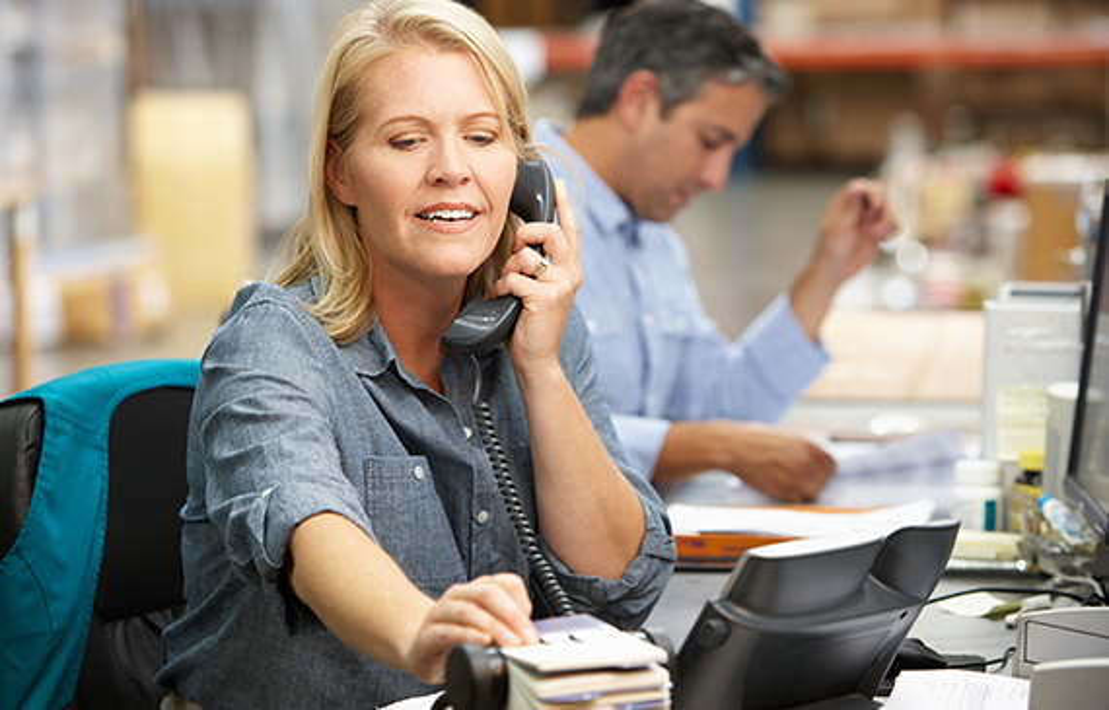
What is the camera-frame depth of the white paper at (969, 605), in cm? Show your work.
Edges: (942, 610), (1004, 600)
Physical size across the view ~ 6.0 cm
Apparent size = sqrt((1004 - 942)**2 + (610 - 600)**2) = 63 px
Focal length ~ 3060 px
Depth = focal length * physical size / apparent size = 3060 * 6.0 / 63 = 291.4 cm
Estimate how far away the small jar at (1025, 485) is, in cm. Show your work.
Edges: (1029, 448), (1020, 531)
Physical size across the view ~ 8.5 cm
Apparent size = sqrt((1029 - 1020)**2 + (531 - 448)**2) = 83 px
Depth = focal length * physical size / apparent size = 3060 * 8.5 / 83 = 313.4 cm
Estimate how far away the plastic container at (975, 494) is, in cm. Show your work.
Edges: (977, 459), (977, 530)
Physical size across the view ~ 7.3 cm
Apparent size = 530 - 459 = 71 px
Depth = focal length * physical size / apparent size = 3060 * 7.3 / 71 = 314.6 cm
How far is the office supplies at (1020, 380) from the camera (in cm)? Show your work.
Edges: (1020, 282), (1016, 460)
Physical size across the view ~ 18.4 cm
Apparent size = sqrt((1020 - 1016)**2 + (460 - 282)**2) = 178 px
Depth = focal length * physical size / apparent size = 3060 * 18.4 / 178 = 316.3 cm
